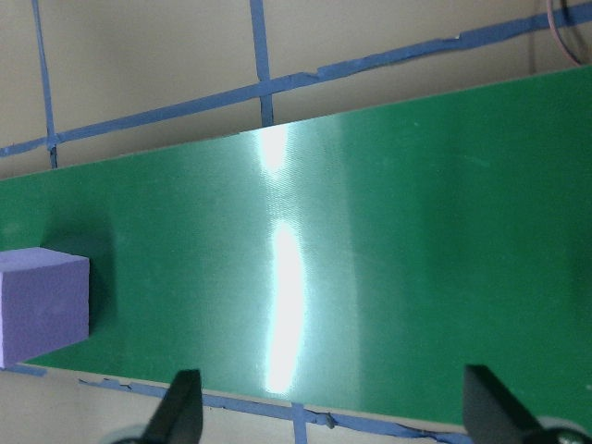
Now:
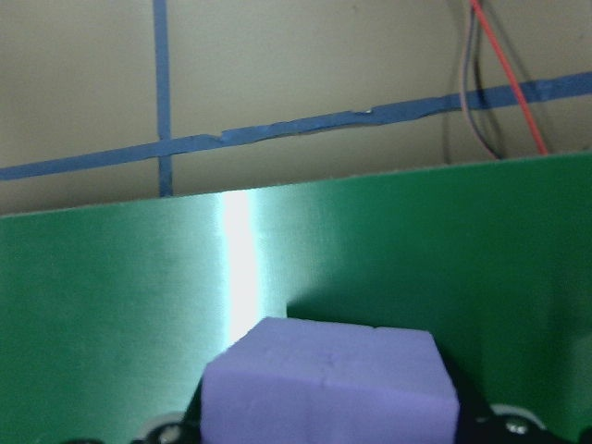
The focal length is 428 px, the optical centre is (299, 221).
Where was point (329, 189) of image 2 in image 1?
[438, 103]
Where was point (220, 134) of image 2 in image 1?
[316, 71]
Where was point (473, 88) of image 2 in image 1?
[558, 7]
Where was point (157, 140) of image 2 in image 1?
[257, 81]
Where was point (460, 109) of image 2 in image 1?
[546, 27]
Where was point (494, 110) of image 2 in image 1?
[578, 26]
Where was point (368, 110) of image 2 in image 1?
[457, 36]
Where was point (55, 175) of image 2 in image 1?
[166, 121]
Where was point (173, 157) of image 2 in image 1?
[273, 96]
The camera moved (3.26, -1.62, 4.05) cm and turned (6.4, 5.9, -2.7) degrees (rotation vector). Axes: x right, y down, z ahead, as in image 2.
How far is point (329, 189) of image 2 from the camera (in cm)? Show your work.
Match in image 1: (438, 103)
Lens distortion: small
With the camera's turn undone = (438, 103) rotated by (-6.4, -5.9, 2.7) degrees = (392, 161)
Parallax in x = 392 − 329 = 63 px
Pixels from centre = 392 − 299 = 93 px
Depth = (focal length × move right − pixels from centre × move ahead) ÷ parallax = (428 × 3.26 − 93 × 4.05) ÷ 63 = (1395.28 − 376.65) ÷ 63 = 1018.63 ÷ 63 = 16.2 cm
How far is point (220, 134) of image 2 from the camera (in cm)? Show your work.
Match in image 1: (316, 71)
Lens distortion: small
With the camera's turn undone = (316, 71) rotated by (-6.4, -5.9, 2.7) degrees = (278, 123)
Parallax in x = 278 − 220 = 58 px
Pixels from centre = 278 − 299 = -21 px
Depth = (focal length × move right − pixels from centre × move ahead) ÷ parallax = (428 × 3.26 − (-21) × 4.05) ÷ 58 = (1395.28 − (-85.05)) ÷ 58 = 1480.33 ÷ 58 = 25.5 cm
